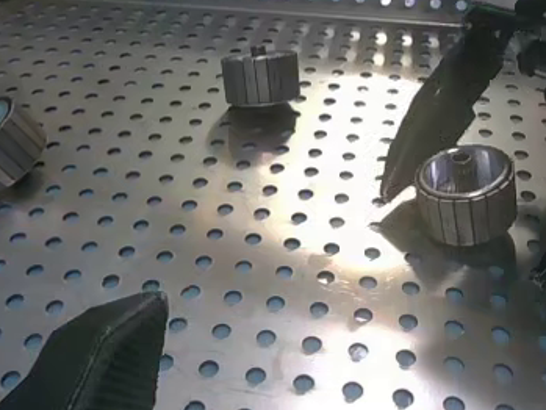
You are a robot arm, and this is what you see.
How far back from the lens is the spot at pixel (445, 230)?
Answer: 8.7 inches
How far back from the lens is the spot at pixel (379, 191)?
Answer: 9.9 inches
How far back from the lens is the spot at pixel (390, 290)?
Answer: 8.3 inches
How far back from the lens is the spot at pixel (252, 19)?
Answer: 15.0 inches
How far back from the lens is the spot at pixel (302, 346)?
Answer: 7.6 inches
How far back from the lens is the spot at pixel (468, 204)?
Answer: 8.3 inches
